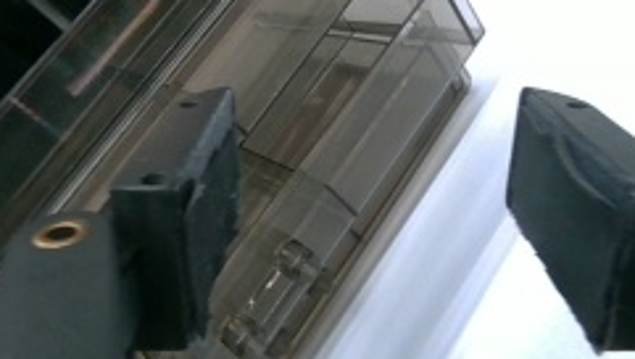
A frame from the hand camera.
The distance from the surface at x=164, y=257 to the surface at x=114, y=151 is 8 centimeters.
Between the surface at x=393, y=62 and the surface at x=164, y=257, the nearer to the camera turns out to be the surface at x=164, y=257.
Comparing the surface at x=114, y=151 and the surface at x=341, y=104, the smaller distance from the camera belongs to the surface at x=114, y=151.
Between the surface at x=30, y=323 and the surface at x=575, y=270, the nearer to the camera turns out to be the surface at x=30, y=323.
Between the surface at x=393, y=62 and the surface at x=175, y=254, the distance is 15 centimeters.
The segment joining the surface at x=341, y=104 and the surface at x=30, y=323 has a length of 15 centimeters.
